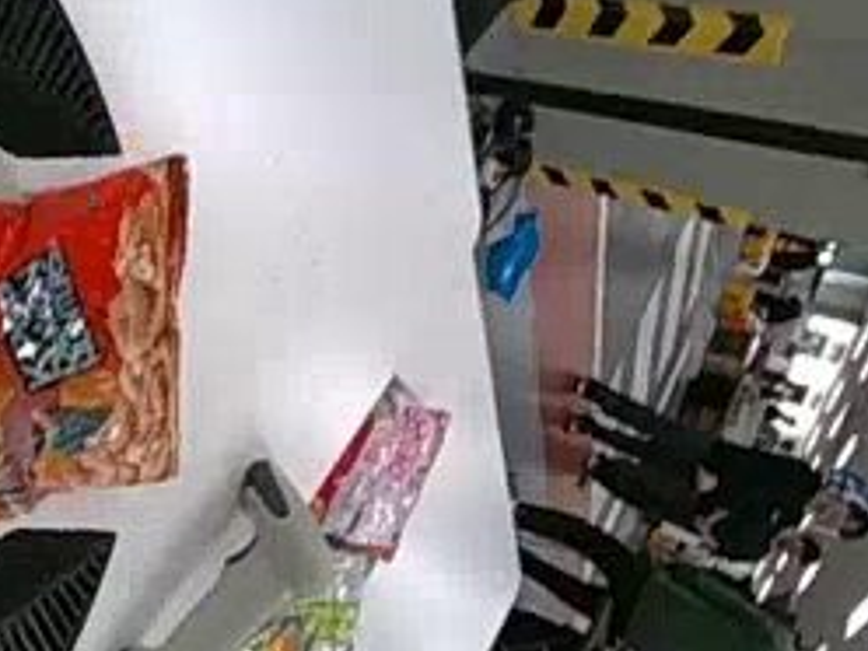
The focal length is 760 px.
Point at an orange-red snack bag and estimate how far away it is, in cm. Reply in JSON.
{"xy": [50, 271], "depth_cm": 29.1}
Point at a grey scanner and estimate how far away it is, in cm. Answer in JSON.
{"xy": [281, 565], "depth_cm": 48.4}
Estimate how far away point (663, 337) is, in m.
7.505
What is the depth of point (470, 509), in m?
1.178
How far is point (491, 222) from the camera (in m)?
2.619
